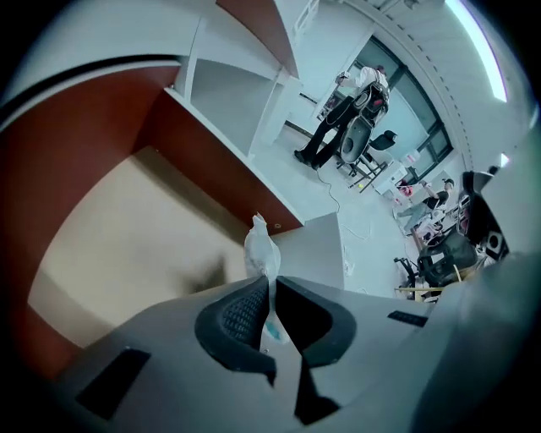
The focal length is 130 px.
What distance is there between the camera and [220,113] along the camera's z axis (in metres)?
0.539

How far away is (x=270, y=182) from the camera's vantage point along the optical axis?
1.115 meters

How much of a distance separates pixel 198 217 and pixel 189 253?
0.059 m

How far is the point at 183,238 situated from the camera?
16.9cm

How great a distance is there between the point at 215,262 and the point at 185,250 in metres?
0.051

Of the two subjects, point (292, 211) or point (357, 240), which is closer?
point (292, 211)

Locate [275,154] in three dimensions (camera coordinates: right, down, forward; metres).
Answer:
(0.052, -0.737, 1.436)

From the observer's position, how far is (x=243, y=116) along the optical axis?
54.1cm

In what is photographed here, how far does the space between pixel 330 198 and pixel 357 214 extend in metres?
0.474

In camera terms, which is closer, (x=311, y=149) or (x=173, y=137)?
(x=173, y=137)

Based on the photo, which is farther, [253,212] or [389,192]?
[389,192]

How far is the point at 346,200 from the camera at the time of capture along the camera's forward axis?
1.507 meters

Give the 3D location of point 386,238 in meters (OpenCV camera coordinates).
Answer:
(1.712, 0.340, 1.491)

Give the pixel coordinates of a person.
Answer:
(339, 118)

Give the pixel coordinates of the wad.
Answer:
(261,249)

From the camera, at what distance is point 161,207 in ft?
0.509

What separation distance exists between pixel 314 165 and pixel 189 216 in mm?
1700

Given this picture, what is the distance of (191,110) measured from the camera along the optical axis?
105 millimetres

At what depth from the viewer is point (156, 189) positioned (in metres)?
0.154
